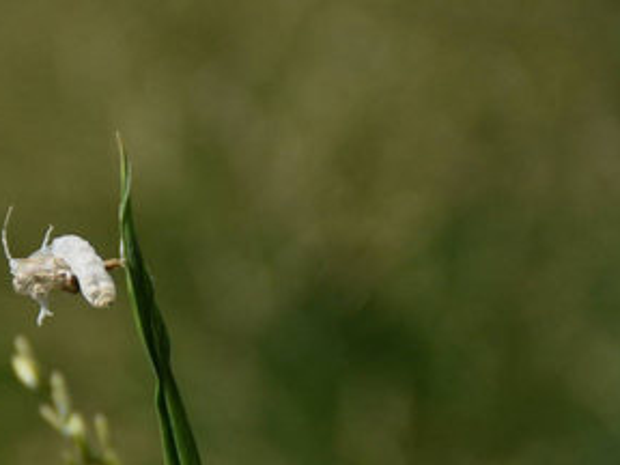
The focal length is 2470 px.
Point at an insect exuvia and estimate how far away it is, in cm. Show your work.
Position in the image: (61, 272)
Endpoints: (7, 259), (113, 283)
Span in the image = √((113 − 7)² + (283 − 259)²) = 109 px
Actual span ≈ 1.2 cm
Distance from the camera = focal length × actual span ÷ span in the image = 2470 × 1.2 ÷ 109 = 27.2 cm
